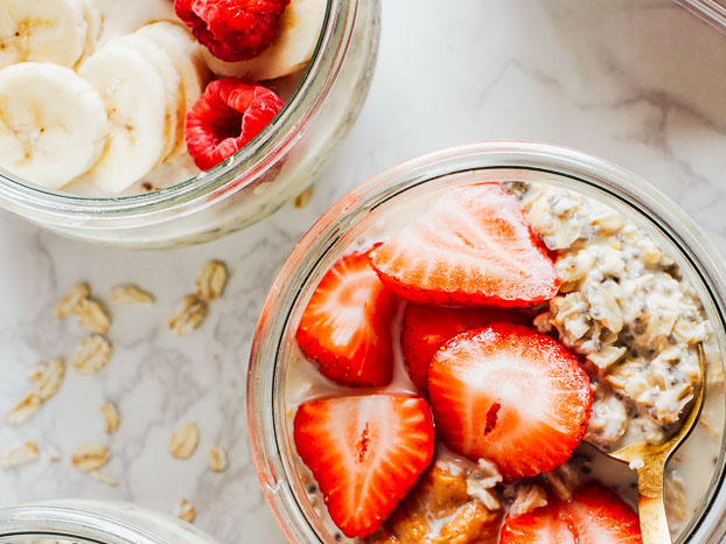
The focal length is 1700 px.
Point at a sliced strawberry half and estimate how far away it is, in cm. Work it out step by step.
Pixel: (468, 252)
Edge pixels: (372, 249), (549, 257)
Size in the image = √((549 - 372)² + (257 - 249)²) = 177 px
True size ≈ 3.9 cm
Depth = focal length × true size / size in the image = 1700 × 3.9 / 177 = 37.5 cm
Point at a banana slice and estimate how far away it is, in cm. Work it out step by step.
Pixel: (128, 114)
Edge pixels: (127, 35), (132, 186)
Size in the image = √((132 - 127)² + (186 - 35)²) = 151 px
True size ≈ 3.4 cm
Depth = focal length × true size / size in the image = 1700 × 3.4 / 151 = 38.3 cm
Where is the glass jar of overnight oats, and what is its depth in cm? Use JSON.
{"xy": [605, 333], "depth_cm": 37.1}
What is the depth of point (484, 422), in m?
0.373
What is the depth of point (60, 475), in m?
0.432
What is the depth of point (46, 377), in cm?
43.1
